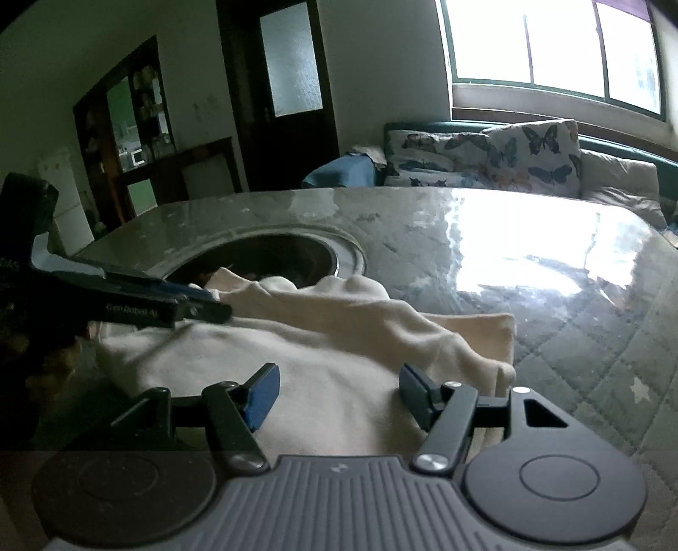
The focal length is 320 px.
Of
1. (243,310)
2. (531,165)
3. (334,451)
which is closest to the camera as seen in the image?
(334,451)

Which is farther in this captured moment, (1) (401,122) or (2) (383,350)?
(1) (401,122)

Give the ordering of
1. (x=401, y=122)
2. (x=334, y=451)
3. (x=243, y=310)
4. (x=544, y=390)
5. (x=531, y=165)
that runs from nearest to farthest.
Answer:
(x=334, y=451)
(x=544, y=390)
(x=243, y=310)
(x=531, y=165)
(x=401, y=122)

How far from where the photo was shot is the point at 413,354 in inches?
6.84

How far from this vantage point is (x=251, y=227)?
1.555ft

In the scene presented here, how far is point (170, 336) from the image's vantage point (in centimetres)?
21.0

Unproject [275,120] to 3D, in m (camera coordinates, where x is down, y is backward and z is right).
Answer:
(-1.450, -2.318, -0.538)

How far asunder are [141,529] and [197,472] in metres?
0.02

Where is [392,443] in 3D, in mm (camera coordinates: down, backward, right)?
(67, -129, 24)

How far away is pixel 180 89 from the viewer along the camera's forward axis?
215.7cm

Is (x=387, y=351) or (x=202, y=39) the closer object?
(x=387, y=351)

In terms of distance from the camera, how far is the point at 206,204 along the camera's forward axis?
0.66 metres

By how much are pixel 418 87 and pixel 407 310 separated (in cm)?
197.2

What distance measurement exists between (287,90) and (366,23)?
3.371ft

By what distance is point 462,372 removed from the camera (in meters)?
0.15

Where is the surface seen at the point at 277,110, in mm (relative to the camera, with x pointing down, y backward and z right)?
(-1577, -2353, -535)

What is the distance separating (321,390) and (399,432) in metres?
0.05

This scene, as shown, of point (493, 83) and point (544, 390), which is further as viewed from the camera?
point (493, 83)

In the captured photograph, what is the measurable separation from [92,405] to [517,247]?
444 millimetres

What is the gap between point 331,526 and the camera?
3.8 cm

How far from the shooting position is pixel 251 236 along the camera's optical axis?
0.44 metres

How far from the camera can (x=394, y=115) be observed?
177.0 centimetres

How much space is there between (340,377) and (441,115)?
78.53 inches
